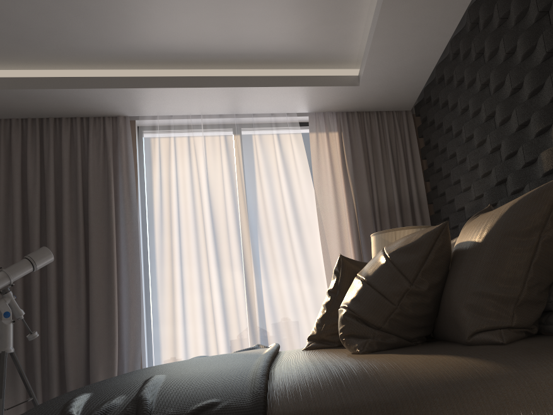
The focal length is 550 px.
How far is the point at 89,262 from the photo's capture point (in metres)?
4.27

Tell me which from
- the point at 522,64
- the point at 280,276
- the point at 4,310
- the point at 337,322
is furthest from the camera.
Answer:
the point at 280,276

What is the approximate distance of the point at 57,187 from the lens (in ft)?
14.7

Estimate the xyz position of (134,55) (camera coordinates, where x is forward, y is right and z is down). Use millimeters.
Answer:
(4021, -991, -1068)

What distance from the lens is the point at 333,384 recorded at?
1.31m

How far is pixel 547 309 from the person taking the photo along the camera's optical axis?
169 centimetres

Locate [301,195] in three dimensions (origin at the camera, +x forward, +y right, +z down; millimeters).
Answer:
(4701, 211, -99)

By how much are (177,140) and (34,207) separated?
3.87 ft

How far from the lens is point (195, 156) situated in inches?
182

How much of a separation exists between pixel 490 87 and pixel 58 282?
333cm

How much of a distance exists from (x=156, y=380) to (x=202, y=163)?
11.1ft

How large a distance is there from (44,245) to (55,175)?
0.54m

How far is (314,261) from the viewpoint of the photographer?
4.60m

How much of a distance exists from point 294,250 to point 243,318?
2.28ft

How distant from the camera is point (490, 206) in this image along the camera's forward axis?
2.18 meters

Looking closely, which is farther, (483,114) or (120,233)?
(120,233)

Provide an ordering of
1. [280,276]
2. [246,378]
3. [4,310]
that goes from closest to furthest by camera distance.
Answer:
[246,378] < [4,310] < [280,276]

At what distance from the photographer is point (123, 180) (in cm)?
449

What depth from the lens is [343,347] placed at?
87.7 inches

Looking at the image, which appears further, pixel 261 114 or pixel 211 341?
pixel 261 114

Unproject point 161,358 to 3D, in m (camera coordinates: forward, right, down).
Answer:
(4.29, -0.86, 1.14)

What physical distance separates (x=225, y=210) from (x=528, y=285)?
3.24 meters

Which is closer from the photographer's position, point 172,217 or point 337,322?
point 337,322
